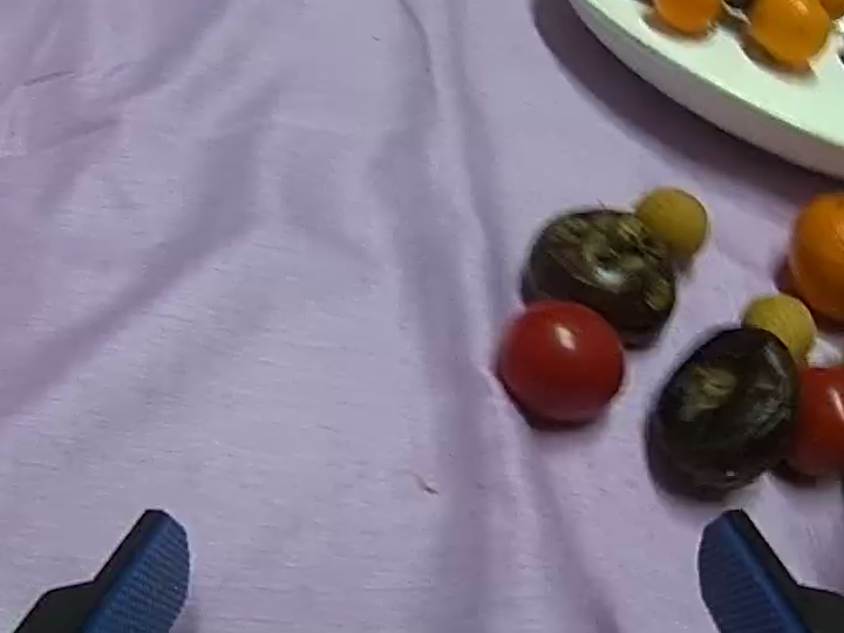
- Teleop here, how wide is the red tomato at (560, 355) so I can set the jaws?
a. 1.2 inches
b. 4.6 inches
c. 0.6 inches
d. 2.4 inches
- a. 1.2 inches
